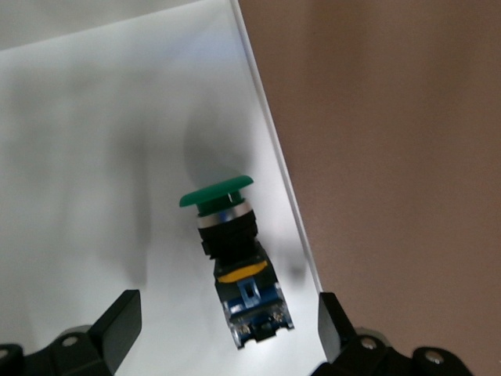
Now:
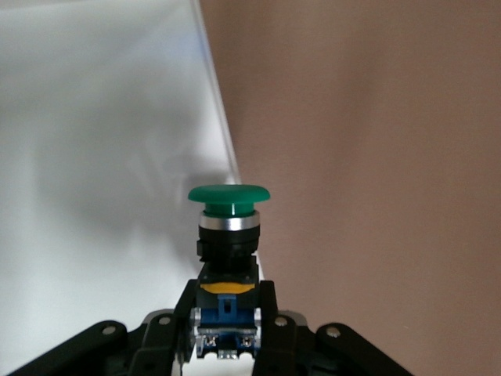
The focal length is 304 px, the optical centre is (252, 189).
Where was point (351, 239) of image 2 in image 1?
[425, 254]
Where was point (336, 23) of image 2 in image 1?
[389, 17]
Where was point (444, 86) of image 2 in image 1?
out of view
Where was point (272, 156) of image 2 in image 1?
[327, 164]
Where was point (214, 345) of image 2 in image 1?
moved
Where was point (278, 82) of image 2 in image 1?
[329, 86]
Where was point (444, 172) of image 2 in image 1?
out of view
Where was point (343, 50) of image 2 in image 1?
[399, 45]
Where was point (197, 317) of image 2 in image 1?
moved
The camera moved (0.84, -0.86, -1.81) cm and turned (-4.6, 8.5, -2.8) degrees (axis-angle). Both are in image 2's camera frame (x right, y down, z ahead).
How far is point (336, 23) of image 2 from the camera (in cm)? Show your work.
Same point in image 1: (389, 17)
Lens distortion: small
With the camera's turn undone = (389, 17) rotated by (4.6, -8.5, 2.8) degrees = (351, 0)
Shift in y = 0 − 23 = -23 px
Pixels from centre = 0 − 189 = -189 px
Depth = (focal length × move down − pixels from centre × move ahead) / shift = (304 × (-0.86) − (-189) × (-1.81)) / (-23) = (-261.44 − 342.09) / (-23) = -603.53 / (-23) = 26.2 cm
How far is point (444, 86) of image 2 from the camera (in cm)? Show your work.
Same point in image 1: out of view, so can't triangulate
Depth ≈ 29.8 cm
